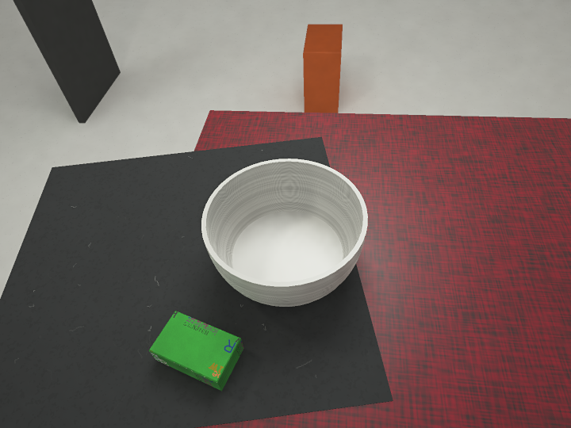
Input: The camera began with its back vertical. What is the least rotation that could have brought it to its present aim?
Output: 49 degrees
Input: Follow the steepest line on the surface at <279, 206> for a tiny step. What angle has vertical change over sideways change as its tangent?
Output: 61 degrees
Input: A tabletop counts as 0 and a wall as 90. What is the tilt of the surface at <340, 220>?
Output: 67 degrees
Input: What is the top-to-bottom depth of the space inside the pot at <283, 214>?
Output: 6.4 cm
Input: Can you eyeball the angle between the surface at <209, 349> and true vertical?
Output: 90 degrees
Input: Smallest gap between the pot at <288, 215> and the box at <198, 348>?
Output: 3.6 cm
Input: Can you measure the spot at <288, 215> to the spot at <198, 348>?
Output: 18.1 cm
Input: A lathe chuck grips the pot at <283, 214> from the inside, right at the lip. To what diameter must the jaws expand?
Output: 14.9 cm
